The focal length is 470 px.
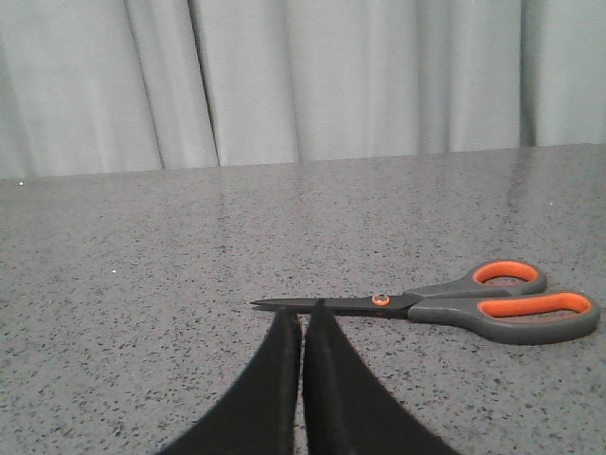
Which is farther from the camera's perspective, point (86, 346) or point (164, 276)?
point (164, 276)

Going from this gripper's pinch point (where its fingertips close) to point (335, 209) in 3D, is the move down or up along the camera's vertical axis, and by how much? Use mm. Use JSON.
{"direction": "up", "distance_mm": 33}

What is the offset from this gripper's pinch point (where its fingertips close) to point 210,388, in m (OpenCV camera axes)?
(-0.046, 0.056, 0.118)

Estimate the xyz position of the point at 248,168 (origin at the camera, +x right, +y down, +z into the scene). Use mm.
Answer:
(-70, -51, 592)

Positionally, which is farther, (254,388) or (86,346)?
(86,346)

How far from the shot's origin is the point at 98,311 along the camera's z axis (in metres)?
0.303

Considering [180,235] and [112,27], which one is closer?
[180,235]

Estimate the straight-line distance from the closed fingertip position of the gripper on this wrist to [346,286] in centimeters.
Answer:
20.4

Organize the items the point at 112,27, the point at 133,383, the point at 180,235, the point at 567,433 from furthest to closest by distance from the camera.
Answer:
the point at 112,27, the point at 180,235, the point at 133,383, the point at 567,433

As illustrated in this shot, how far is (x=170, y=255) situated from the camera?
37.5 centimetres

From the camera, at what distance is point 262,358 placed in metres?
0.087

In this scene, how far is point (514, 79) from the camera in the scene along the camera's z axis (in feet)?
1.932

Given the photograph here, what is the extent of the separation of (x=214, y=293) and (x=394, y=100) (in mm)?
366

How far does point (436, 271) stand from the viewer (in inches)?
13.02

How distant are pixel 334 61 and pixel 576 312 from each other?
1.333 ft

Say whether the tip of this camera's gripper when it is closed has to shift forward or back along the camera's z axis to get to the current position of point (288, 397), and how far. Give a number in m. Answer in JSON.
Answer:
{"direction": "back", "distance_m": 0.041}

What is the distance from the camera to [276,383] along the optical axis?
7.9cm

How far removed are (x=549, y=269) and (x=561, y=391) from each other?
124 millimetres

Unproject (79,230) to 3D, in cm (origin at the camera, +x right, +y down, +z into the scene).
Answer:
(-20.7, 2.0, 43.2)

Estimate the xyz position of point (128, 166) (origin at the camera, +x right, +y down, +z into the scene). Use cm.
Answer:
(-22.5, -5.4, 60.1)

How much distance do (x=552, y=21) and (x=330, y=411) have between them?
2.067ft

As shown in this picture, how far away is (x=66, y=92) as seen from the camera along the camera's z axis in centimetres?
56.8

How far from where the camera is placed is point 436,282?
317 millimetres

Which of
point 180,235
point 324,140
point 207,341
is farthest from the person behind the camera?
point 324,140

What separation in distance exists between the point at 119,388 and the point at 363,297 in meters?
0.151

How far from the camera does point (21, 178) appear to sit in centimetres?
60.1

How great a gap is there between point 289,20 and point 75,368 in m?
0.462
